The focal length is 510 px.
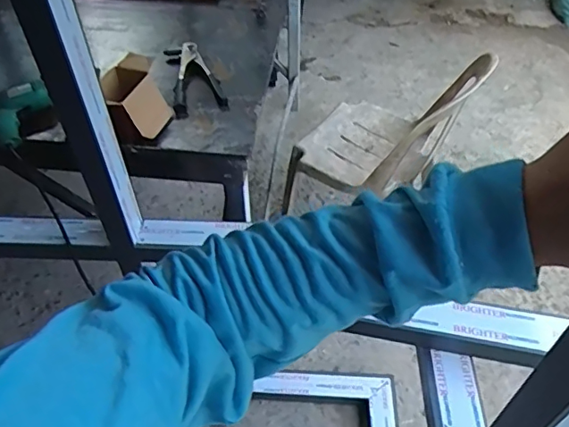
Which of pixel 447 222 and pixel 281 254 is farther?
pixel 281 254

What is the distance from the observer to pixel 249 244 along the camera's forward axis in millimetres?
318

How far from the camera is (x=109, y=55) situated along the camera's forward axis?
1.326 meters

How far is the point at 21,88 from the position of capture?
112.3 centimetres

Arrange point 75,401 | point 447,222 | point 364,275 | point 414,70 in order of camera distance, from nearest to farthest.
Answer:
1. point 75,401
2. point 447,222
3. point 364,275
4. point 414,70

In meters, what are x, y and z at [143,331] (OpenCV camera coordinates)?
(-0.076, 0.064, 0.274)

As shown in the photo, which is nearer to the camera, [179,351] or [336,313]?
[179,351]

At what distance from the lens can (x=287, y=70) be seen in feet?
7.382

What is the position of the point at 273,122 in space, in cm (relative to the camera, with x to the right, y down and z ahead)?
(-4.8, -39.9, 223.8)

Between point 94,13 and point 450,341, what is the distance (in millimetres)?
1311

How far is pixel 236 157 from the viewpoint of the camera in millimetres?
1051

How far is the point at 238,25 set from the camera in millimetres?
1335

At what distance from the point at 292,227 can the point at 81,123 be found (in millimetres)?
858

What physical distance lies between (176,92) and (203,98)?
0.098 m

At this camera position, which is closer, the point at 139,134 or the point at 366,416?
the point at 139,134

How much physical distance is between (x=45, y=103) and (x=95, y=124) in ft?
1.482

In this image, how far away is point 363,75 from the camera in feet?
7.993

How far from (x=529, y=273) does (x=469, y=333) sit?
0.585m

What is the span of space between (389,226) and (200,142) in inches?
32.11

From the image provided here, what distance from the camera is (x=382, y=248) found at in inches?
11.01

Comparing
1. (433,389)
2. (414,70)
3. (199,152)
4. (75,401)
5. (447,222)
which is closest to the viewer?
(75,401)

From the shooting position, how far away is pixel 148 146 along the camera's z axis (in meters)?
1.060

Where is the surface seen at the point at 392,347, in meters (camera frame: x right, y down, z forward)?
(0.317, 0.392, 1.525)
